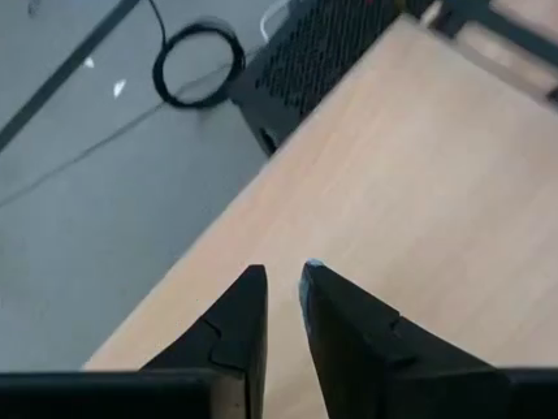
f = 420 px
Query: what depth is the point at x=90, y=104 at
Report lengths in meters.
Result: Estimated at 1.430 meters.
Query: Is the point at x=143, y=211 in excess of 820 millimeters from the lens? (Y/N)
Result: Y
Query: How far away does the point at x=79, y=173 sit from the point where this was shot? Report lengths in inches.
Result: Roughly 54.3 inches from the viewpoint.
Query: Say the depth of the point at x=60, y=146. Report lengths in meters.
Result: About 1.415 meters from the camera.
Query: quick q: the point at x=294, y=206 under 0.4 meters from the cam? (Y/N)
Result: Y
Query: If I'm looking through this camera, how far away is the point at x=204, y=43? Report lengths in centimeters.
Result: Approximately 137.7 centimeters.
